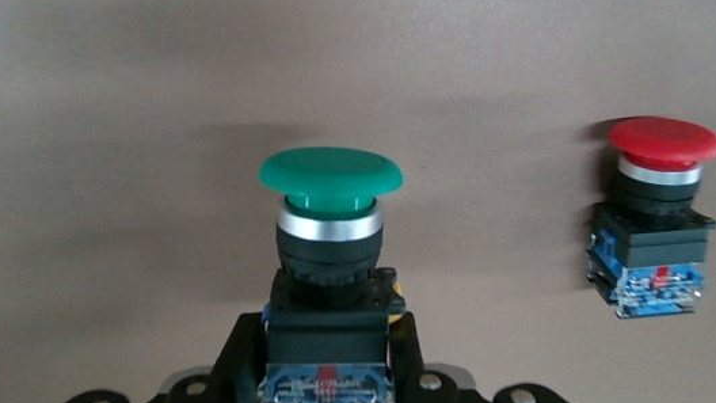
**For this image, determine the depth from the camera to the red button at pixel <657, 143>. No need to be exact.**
It's about 7 inches away.

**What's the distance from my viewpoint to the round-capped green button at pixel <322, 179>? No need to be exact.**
Close to 5 inches.

